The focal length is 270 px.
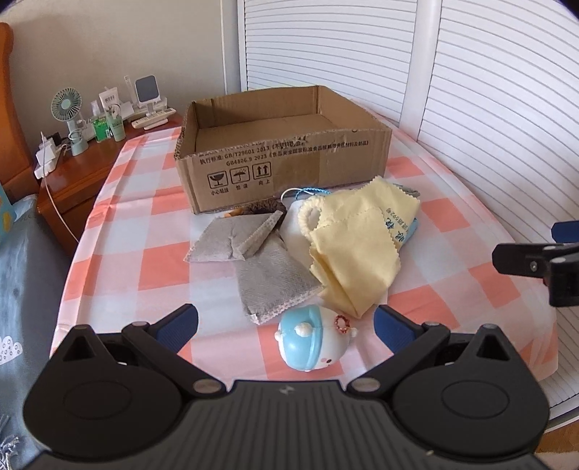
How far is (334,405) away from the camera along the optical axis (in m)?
0.053

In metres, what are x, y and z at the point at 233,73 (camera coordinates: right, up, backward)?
(-0.217, 0.693, -0.933)

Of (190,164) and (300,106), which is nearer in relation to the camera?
(190,164)

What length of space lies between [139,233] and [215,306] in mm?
143

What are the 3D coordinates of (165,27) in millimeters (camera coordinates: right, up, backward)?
(-432, 771, -658)

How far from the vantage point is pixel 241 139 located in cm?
41.5

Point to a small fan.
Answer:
(68,109)

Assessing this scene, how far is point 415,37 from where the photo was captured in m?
0.357

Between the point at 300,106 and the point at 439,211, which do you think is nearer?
the point at 439,211

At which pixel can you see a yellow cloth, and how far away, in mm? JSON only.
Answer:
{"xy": [358, 246], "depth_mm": 225}

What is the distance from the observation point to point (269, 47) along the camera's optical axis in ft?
2.446

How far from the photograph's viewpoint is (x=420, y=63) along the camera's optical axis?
15.15 inches

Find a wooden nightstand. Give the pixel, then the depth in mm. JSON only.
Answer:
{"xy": [83, 174], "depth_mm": 504}

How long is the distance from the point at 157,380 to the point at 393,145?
0.477 meters

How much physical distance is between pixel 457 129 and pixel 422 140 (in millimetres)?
90

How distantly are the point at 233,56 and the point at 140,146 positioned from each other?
718mm

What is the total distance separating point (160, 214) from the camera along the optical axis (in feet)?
1.004

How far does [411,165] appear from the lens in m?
0.379

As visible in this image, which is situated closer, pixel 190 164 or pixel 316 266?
pixel 316 266

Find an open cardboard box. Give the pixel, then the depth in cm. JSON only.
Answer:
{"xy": [289, 159], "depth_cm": 28.3}

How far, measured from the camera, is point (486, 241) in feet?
0.871
